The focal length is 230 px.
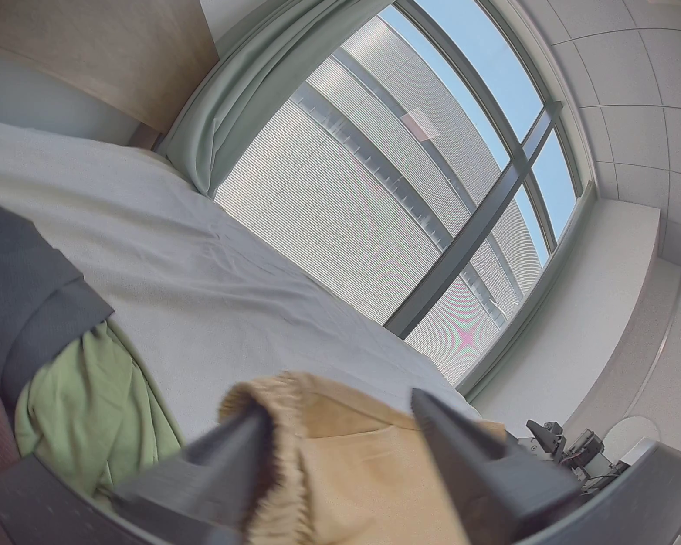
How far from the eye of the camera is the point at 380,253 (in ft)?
4.185

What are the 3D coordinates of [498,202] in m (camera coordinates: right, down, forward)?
(1.080, -0.487, 1.318)

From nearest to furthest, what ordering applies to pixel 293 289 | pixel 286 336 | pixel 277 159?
pixel 286 336 < pixel 293 289 < pixel 277 159

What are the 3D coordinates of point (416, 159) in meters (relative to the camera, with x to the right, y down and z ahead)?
(0.424, -0.634, 1.154)

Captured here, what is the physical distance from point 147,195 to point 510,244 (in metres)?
2.019

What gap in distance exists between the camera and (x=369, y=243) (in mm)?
1228

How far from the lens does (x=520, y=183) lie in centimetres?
129.7

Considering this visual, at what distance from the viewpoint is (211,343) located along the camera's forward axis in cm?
22.1

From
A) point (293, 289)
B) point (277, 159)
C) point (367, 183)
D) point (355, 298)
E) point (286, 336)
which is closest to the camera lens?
point (286, 336)

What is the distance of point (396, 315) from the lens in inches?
57.03

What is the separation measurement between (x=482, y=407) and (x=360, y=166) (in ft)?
6.728

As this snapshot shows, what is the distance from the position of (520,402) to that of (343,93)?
2404 millimetres

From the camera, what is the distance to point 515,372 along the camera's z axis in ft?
4.898

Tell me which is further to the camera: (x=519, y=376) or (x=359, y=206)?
(x=519, y=376)

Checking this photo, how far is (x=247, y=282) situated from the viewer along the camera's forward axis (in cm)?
42.7

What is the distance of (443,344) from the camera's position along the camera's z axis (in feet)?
4.954

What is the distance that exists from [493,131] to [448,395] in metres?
1.725

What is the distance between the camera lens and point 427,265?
56.38 inches

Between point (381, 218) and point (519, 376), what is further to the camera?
point (519, 376)

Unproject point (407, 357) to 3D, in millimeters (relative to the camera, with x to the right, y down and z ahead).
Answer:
(310, 392, 978)

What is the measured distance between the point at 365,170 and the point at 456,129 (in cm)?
71.2

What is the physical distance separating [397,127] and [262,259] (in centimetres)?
99.0

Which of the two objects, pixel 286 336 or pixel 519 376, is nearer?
pixel 286 336
